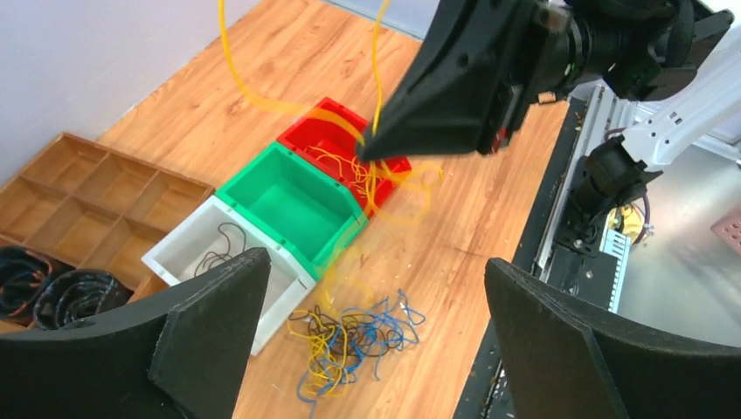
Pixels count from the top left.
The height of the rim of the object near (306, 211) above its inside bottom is 77 millimeters.
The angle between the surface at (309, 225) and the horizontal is 0 deg.
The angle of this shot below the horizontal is 61 deg.
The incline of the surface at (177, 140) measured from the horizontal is 0 deg.
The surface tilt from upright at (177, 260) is 4 deg.
